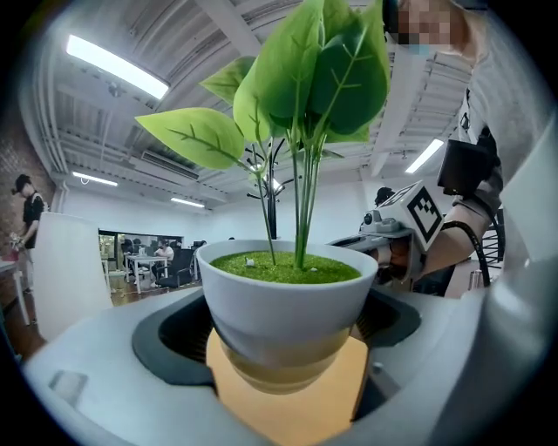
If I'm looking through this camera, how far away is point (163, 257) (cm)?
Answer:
243.2 cm
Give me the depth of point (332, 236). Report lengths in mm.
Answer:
3673 mm
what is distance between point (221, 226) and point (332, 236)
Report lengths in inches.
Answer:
161.0 in
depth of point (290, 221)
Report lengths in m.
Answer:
4.109 m
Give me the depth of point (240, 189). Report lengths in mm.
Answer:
4708 mm
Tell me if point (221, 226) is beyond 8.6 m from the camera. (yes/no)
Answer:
no
